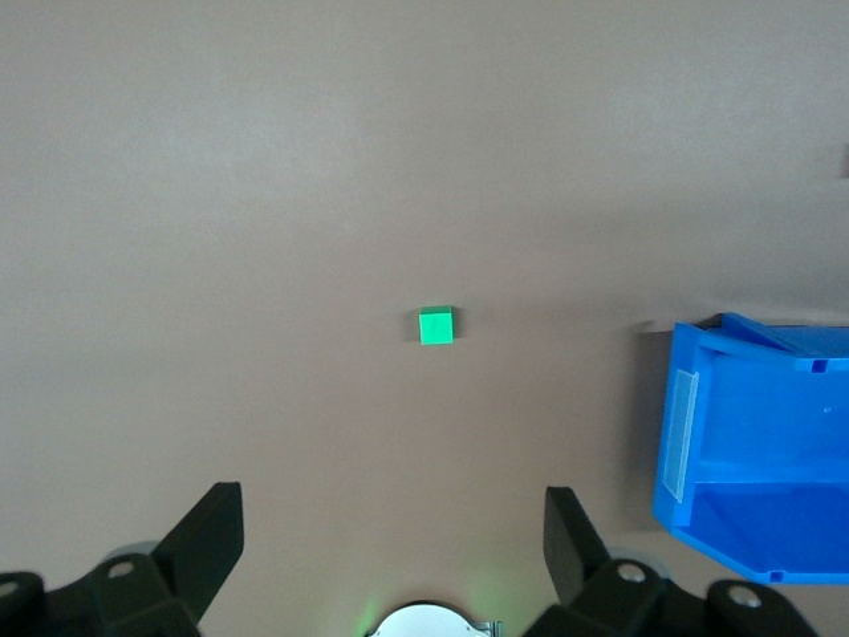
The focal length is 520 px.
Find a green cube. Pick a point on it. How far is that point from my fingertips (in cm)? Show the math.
Where the fingertips would meet: pixel (396, 518), depth ≈ 16.4 cm
Green cube: pixel (434, 319), depth ≈ 56.6 cm
Forward = object depth - fingertip depth = 56.6 - 16.4 = 40.2 cm
Right of the fingertips ≈ 1.7 cm
Down from the fingertips ≈ -6.8 cm
Distance = sqrt(forward^2 + right^2 + down^2) = sqrt(40.2^2 + 1.7^2 + (-6.8)^2) = 40.8 cm
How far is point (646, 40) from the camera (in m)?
0.517
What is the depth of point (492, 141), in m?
0.540
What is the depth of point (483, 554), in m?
0.666
